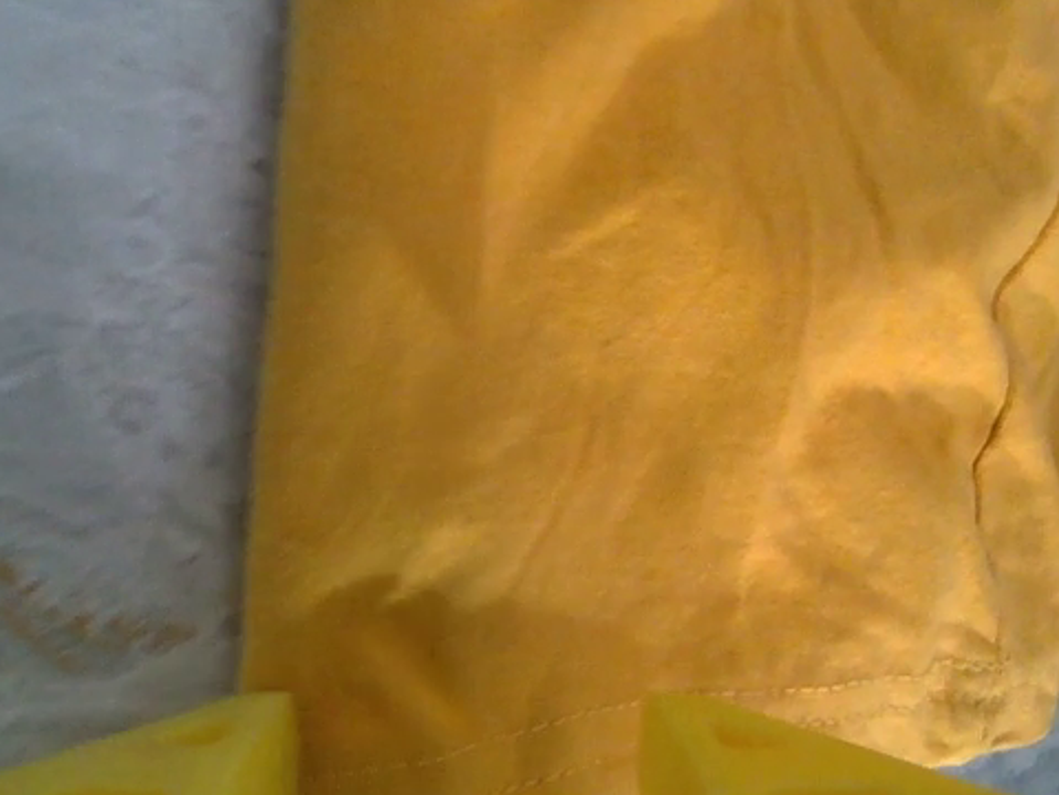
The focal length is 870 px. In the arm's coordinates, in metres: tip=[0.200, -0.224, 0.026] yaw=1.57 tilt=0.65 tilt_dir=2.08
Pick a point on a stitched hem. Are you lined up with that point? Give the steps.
Stitched hem: pixel (623, 732)
Going straight down, the gripper lands at: (449, 725)
Error right in the picture ≈ 0.027 m
Error up in the picture ≈ -0.008 m
Picture right, in the arm's axes = (cos(yaw), sin(yaw)) = (cos(1.57), sin(1.57)) = (0.001, 1.000)
Picture up, in the arm's axes = (-sin(yaw), cos(yaw)) = (-1.000, 0.001)
Move = error right × picture right + error up × picture up = 0.027 × (0.001, 1.000) + (-0.008) × (-1.000, 0.001) = (0.008, 0.027) m
Target = tip + move = (0.200, -0.224) + (0.008, 0.027) = (0.208, -0.197) m
Distance to move = √(0.008² + 0.027²) = 0.028 m
Lined up (within 0.02 m)? 0.028 ≥ 0.02, so no
